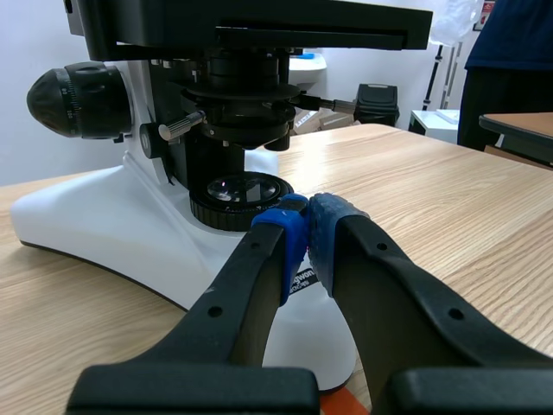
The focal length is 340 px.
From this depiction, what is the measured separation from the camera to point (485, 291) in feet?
0.867

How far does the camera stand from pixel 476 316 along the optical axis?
66 mm

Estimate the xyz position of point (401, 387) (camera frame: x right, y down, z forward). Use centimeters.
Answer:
(1.6, 2.2, 4.3)

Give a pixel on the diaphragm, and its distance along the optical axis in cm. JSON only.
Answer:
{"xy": [245, 120], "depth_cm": 17.6}

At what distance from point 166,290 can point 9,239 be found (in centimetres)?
19.7

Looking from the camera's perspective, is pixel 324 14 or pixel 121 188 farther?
pixel 121 188

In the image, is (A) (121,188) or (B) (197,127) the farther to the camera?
(A) (121,188)

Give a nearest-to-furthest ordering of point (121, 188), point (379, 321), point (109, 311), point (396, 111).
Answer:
point (379, 321), point (109, 311), point (121, 188), point (396, 111)

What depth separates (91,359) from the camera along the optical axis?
198 mm

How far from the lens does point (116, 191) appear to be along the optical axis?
10.36 inches

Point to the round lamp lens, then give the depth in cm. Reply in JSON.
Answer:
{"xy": [232, 187], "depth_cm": 20.9}

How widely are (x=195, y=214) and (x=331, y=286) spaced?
0.113 m

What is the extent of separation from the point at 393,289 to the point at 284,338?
10.4 cm

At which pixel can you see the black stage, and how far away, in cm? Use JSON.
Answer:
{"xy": [258, 26], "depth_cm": 11.4}

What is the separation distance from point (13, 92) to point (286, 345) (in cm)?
138.2

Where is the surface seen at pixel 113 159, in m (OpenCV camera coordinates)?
(-0.669, -0.219, 1.363)

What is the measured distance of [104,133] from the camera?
0.247m

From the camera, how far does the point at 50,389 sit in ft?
0.594

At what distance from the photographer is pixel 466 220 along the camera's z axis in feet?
1.200

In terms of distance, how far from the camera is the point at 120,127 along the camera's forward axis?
25.0 centimetres
